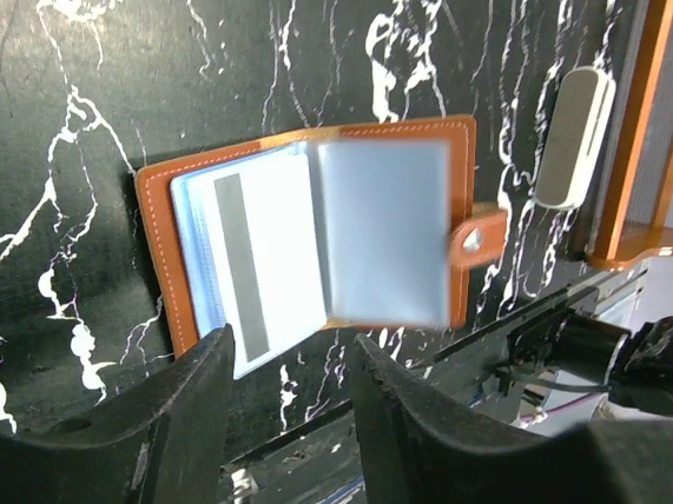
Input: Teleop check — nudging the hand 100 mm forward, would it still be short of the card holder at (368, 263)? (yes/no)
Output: no
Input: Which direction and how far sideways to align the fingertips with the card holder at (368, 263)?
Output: 0.035 m to the right
